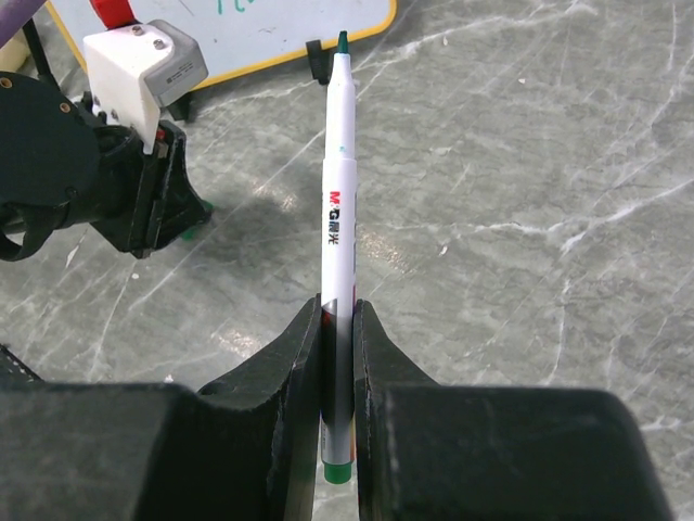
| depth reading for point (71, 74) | 49 centimeters |
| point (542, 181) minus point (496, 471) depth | 29 centimeters |
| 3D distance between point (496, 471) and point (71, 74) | 62 centimeters |
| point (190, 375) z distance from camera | 37 centimeters |
